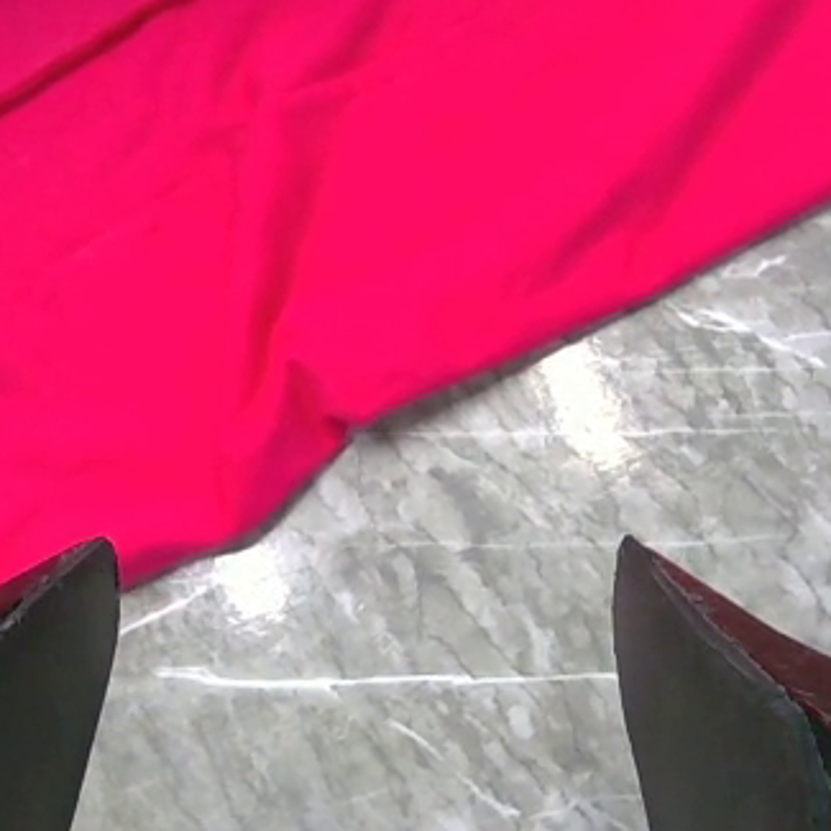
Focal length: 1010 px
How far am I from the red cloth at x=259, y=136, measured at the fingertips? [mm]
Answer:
about 236 mm
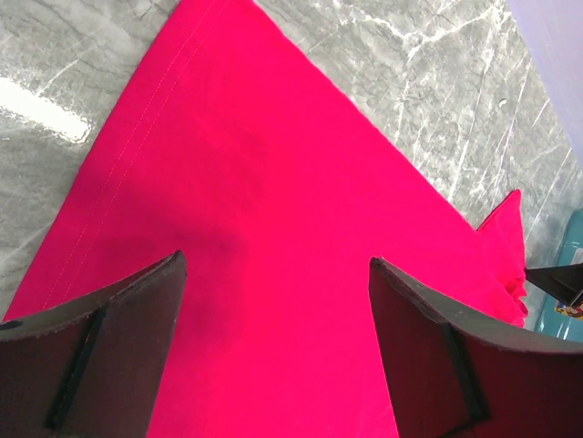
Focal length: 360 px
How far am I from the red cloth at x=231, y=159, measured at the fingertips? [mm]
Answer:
about 110 mm
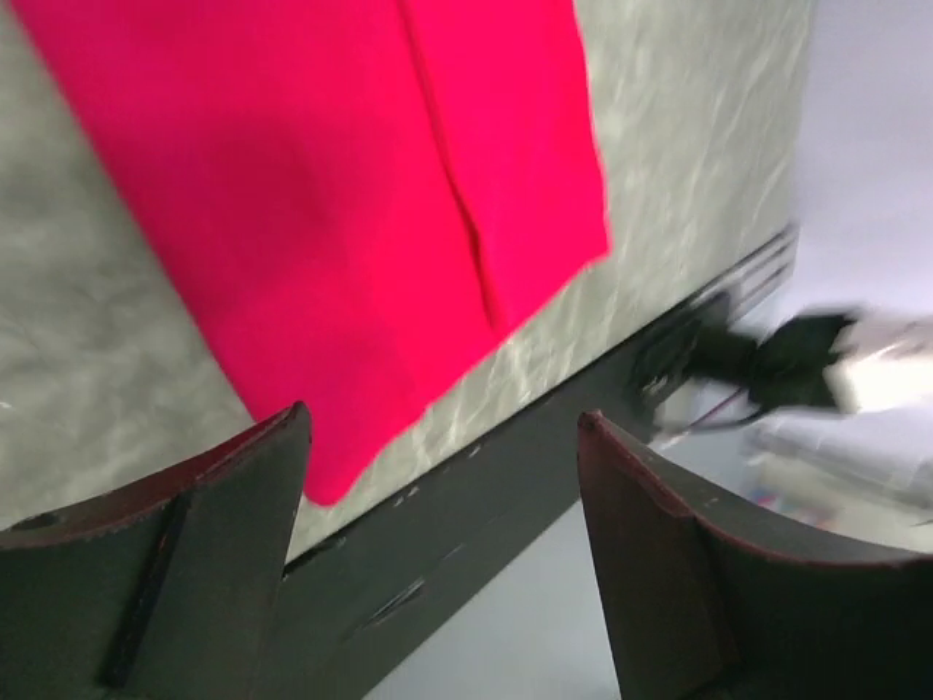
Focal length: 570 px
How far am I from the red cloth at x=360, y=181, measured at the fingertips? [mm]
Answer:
about 148 mm
